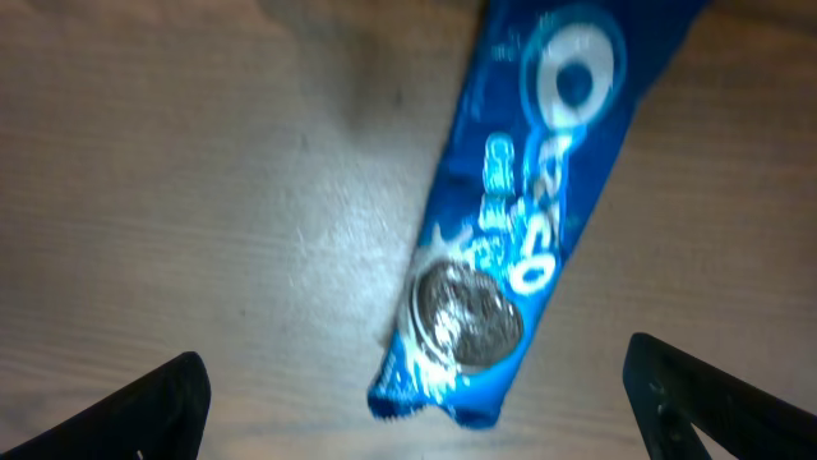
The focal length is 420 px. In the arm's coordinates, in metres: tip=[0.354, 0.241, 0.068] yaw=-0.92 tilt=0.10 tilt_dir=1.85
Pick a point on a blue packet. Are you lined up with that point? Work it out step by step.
Blue packet: at (571, 56)
Spot straight below the gripper: (421, 264)
Offset right in the image ≈ 0.039 m
Offset up in the image ≈ 0.069 m
Image right, in the arm's axes = (cos(yaw), sin(yaw)) = (cos(-0.92), sin(-0.92)) = (0.606, -0.796)
Image up, in the arm's axes = (-sin(yaw), cos(yaw)) = (0.796, 0.606)
Move = offset right * image right + offset up * image up = 0.039 * (0.606, -0.796) + 0.069 * (0.796, 0.606) = (0.079, 0.011) m
Goal = tip + move = (0.354, 0.241) + (0.079, 0.011) = (0.433, 0.252) m
Distance to move = sqrt(0.079^2 + 0.011^2) = 0.080 m
Lined up (within 0.02 m)? 0.080 >= 0.02, so no
